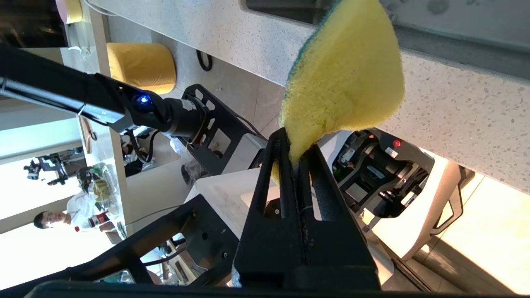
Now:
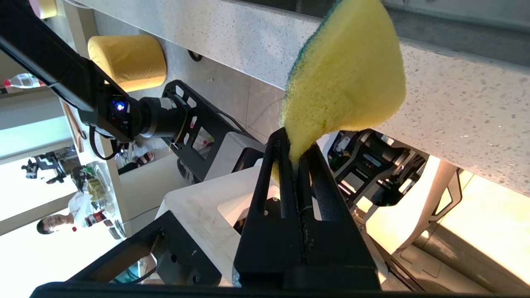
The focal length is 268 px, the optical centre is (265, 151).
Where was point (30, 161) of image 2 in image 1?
[32, 162]
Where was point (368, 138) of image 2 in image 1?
[372, 151]
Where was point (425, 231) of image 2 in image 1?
[426, 246]
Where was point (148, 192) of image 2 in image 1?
[151, 196]
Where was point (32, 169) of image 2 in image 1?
[34, 169]
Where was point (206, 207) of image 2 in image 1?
[232, 195]
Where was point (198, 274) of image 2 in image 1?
[226, 250]
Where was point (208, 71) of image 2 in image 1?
[217, 81]
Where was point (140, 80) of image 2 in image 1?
[150, 87]
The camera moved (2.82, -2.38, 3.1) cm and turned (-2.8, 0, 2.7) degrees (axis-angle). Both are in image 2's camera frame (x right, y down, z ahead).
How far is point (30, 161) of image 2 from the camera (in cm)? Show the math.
In image 1: (32, 162)
Lens distortion: small
Corrected for the turn = (32, 162) rotated by (2.8, 0, -2.7) degrees = (33, 160)
Parallax in x = 33 - 30 = 3 px, too small to triangulate
Estimated depth ≈ 397.8 cm
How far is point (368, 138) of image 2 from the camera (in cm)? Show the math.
In image 1: (372, 151)
Lens distortion: small
Corrected for the turn = (372, 151) rotated by (2.8, 0, -2.7) degrees = (372, 133)
Parallax in y = 133 - 138 = -5 px, too small to triangulate
Estimated depth ≈ 103.4 cm
